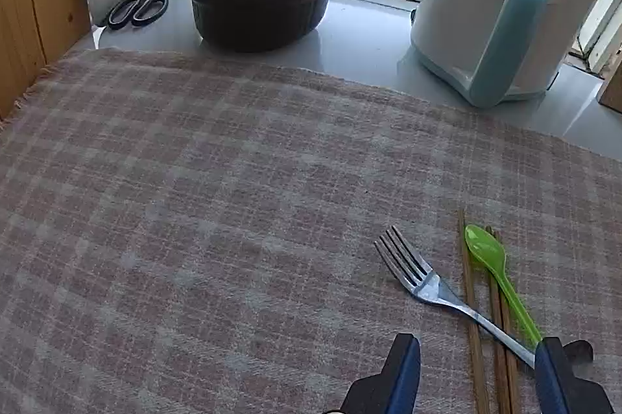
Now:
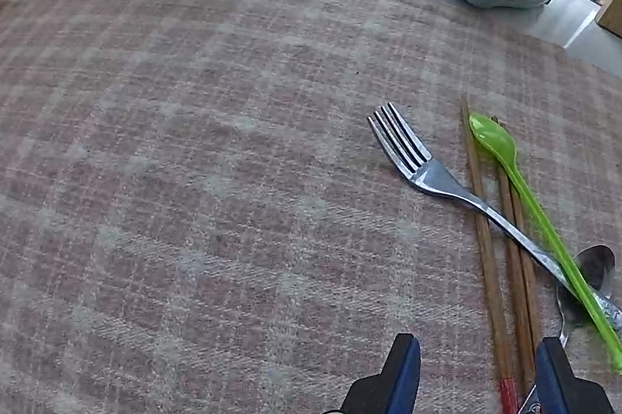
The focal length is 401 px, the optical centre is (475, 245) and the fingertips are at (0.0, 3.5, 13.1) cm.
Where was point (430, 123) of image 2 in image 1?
[431, 237]
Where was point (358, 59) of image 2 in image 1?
[367, 176]
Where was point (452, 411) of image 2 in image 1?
out of view
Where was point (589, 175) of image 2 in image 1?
[577, 270]
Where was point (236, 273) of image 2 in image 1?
[273, 372]
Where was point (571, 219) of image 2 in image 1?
[557, 316]
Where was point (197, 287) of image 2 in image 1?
[242, 382]
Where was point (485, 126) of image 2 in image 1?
[479, 236]
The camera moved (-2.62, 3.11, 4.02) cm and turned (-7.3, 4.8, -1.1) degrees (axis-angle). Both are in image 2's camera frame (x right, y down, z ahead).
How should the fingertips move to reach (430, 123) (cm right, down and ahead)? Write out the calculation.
Same point in image 1: (431, 237)
Lens distortion: too large to triangulate
Estimated depth ~ 22.8 cm
Right of the camera ~ -2.7 cm
Down from the camera ~ -7.2 cm
Offset = (right, down, depth) - fingertips = (-2.7, -7.2, 22.8) - (0.0, 3.5, 13.1) = (-2.7, -10.7, 9.7) cm
Is that point where the fingertips would close? no
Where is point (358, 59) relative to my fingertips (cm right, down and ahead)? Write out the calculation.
Same point in image 1: (367, 176)
Lens distortion: too large to triangulate
Estimated depth ~ 22.6 cm
Right of the camera ~ -7.4 cm
Down from the camera ~ -11.8 cm
Offset = (right, down, depth) - fingertips = (-7.4, -11.8, 22.6) - (0.0, 3.5, 13.1) = (-7.4, -15.3, 9.5) cm
Is that point where the fingertips would close? no
